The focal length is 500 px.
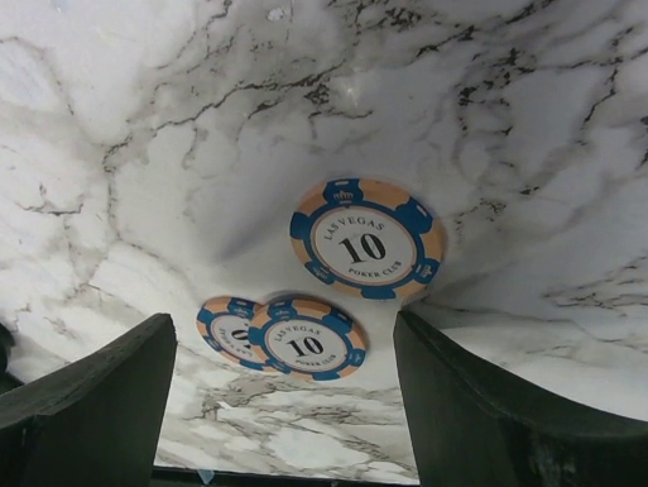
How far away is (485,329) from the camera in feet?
0.47

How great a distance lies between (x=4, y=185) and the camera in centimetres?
16.1

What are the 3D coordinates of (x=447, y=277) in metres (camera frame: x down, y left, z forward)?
(0.009, -0.033, 0.132)

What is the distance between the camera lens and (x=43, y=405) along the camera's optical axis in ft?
0.25

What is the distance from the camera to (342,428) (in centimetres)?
21.2

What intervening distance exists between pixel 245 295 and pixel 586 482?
12.5cm

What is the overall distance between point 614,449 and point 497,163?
71mm

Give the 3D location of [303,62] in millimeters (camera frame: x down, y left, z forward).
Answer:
(-37, 4, 102)

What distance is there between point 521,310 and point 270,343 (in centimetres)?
8.2

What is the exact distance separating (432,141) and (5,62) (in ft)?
0.36

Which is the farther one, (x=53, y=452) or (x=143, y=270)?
(x=143, y=270)

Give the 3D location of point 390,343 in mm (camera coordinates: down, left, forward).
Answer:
(32, -21, 159)

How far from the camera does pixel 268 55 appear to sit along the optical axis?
10.3cm

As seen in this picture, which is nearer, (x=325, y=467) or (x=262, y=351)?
(x=262, y=351)

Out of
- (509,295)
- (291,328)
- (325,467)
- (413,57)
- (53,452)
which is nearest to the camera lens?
(53,452)

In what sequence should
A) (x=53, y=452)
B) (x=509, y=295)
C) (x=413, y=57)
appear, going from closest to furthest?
(x=53, y=452) < (x=413, y=57) < (x=509, y=295)

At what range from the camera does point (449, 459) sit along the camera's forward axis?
93 mm

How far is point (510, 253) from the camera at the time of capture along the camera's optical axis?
12.0cm

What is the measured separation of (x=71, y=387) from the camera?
0.09 meters

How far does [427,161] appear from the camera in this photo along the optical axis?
11.0 centimetres

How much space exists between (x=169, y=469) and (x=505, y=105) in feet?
1.16

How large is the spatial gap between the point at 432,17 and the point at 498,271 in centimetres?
6.4

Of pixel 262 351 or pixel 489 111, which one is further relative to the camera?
pixel 262 351
